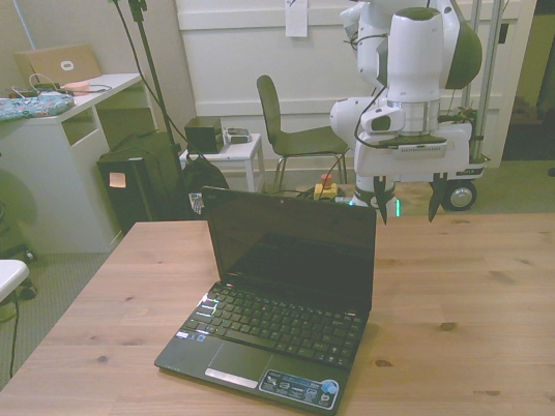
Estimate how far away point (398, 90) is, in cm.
63.6
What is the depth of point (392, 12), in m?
0.82
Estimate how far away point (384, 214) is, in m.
0.75
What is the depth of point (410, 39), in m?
0.59
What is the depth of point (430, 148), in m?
0.69
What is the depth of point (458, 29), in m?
0.69
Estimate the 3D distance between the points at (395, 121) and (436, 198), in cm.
16.9
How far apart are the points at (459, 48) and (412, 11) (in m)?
0.12
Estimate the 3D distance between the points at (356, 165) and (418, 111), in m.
0.13
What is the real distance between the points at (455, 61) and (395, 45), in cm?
12.9
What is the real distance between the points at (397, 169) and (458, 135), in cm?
11.3
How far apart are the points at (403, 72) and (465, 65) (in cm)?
13.7
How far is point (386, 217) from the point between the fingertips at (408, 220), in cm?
4.7
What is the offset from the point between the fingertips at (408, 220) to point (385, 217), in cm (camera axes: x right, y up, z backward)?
-4.6, 0.5, 1.5
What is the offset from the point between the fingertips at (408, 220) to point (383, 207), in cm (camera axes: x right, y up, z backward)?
-5.1, 2.3, 2.4
